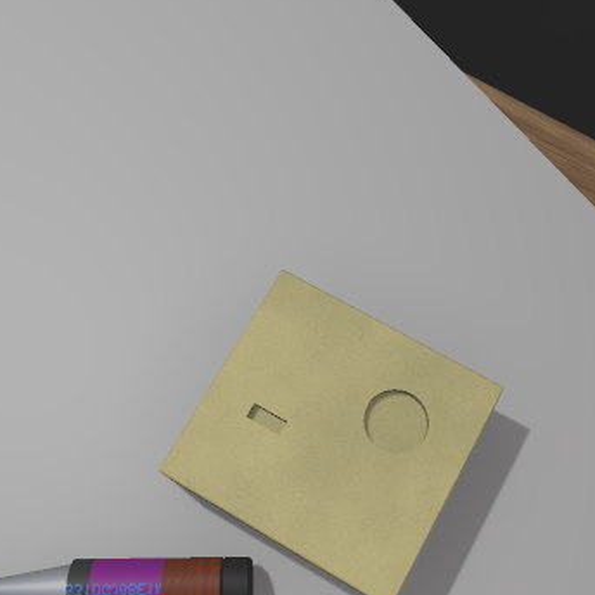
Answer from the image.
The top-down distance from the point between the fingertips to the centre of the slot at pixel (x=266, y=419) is 6.3 cm.
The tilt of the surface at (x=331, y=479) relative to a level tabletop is 0°.
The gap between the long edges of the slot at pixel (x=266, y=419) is 0.5 cm.
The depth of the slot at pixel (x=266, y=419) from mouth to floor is 0.3 cm.
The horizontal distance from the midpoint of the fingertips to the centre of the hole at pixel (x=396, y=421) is 6.7 cm.
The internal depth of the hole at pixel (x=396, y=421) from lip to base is 0.3 cm.
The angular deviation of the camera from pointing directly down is 20°.
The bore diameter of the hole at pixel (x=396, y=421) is 2.0 cm.
